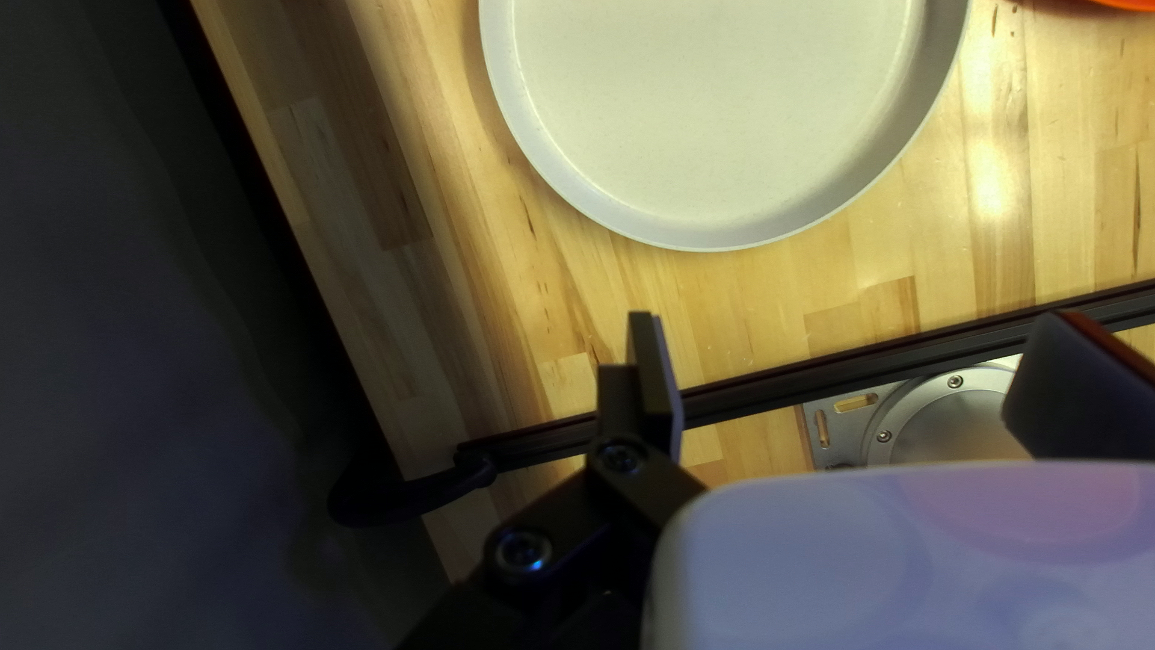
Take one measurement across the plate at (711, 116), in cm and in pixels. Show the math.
Real size: about 22.4 cm
Edges: (508, 125), (921, 125)
Size in the image = 921 - 508 = 413 px
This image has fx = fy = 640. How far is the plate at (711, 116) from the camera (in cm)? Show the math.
Depth = focal length * real size / size in the image = 640 * 22.4 / 413 = 34.7 cm
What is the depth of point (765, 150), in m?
0.366
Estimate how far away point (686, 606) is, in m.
0.066
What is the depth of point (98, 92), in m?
0.406
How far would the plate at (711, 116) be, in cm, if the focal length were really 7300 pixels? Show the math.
Depth = focal length * real size / size in the image = 7300 * 22.4 / 413 = 395.9 cm
